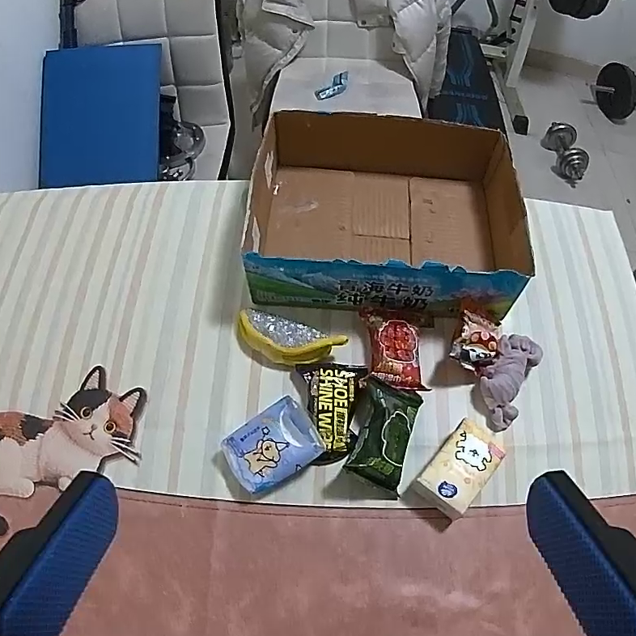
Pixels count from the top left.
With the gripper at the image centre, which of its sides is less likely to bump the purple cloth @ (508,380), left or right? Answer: Left
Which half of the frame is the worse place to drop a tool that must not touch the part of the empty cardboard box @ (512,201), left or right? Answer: Right
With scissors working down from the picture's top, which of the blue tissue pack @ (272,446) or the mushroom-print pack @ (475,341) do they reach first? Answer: The mushroom-print pack
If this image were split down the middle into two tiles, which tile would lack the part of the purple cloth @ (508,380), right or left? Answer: Left
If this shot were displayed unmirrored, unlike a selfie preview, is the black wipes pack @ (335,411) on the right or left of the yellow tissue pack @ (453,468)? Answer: Left
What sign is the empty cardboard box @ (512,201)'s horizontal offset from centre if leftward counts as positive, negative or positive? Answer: Negative
